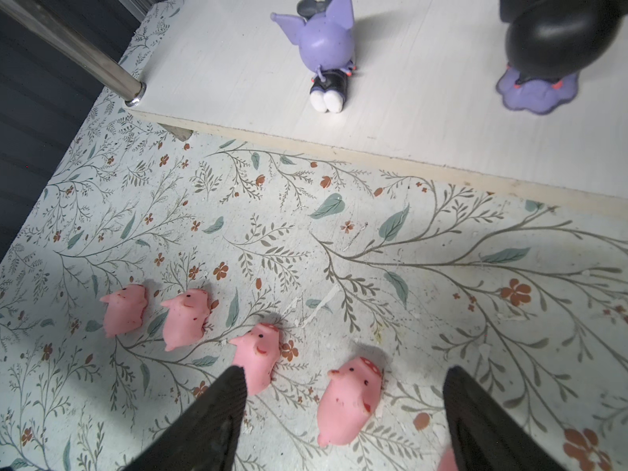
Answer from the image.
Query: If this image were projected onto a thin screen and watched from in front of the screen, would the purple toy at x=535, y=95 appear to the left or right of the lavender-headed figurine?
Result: Right
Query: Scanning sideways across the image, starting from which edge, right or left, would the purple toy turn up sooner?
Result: Right
